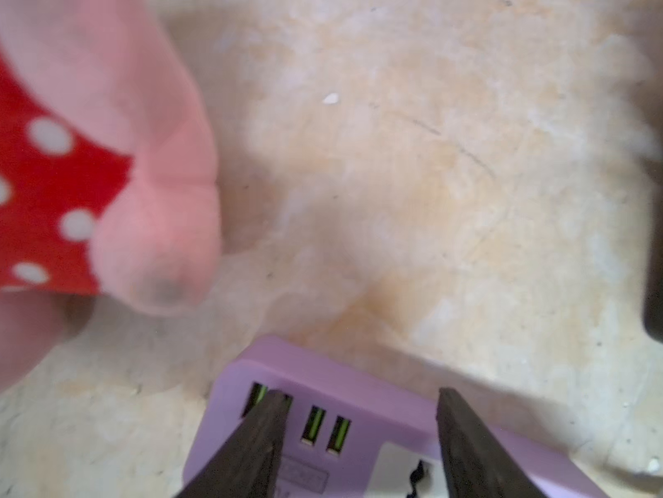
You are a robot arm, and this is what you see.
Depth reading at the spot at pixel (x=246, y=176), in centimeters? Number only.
13.6
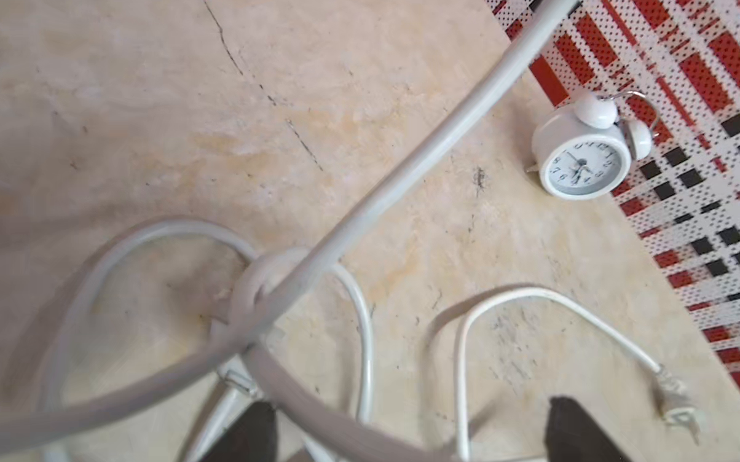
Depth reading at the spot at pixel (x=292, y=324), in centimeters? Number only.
24.8
